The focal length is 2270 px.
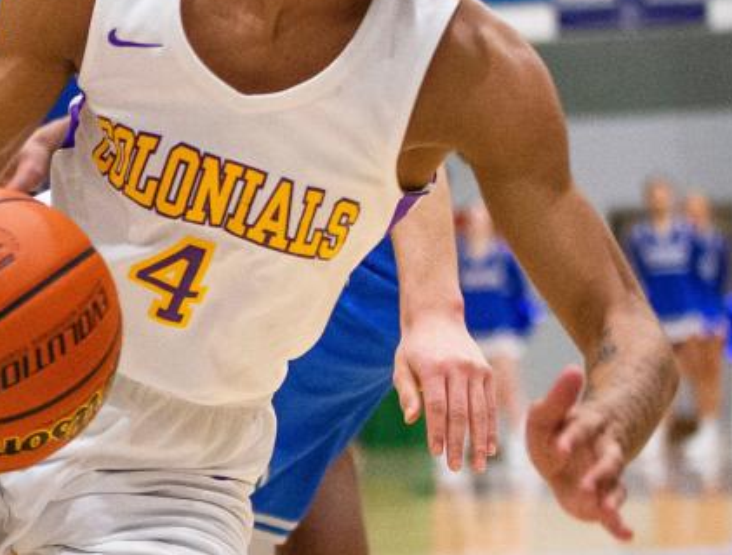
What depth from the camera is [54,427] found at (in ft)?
8.35

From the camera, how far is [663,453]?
17438 millimetres

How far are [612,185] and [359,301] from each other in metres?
17.2

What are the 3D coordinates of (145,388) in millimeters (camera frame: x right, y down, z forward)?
(-276, 139, 2835)

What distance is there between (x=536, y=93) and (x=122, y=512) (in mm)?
716

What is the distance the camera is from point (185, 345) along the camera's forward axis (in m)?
2.81

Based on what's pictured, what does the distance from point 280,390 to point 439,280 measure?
27.3 inches

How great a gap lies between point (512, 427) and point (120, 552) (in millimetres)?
15426

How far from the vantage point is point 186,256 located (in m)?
2.80

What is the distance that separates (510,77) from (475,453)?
0.48 m

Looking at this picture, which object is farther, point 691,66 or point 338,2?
point 691,66

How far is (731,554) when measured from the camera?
8764 mm

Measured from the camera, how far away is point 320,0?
2.80 metres

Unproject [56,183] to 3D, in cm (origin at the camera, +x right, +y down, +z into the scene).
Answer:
(-41, -12, 297)

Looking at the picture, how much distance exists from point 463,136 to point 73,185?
519mm

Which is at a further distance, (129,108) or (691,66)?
(691,66)

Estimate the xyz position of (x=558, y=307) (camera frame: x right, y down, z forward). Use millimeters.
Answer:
(228, 35, 2730)

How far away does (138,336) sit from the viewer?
2821 mm

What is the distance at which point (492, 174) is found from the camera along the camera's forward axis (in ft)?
9.17

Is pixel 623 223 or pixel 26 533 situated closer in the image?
pixel 26 533

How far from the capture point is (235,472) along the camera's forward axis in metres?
2.89
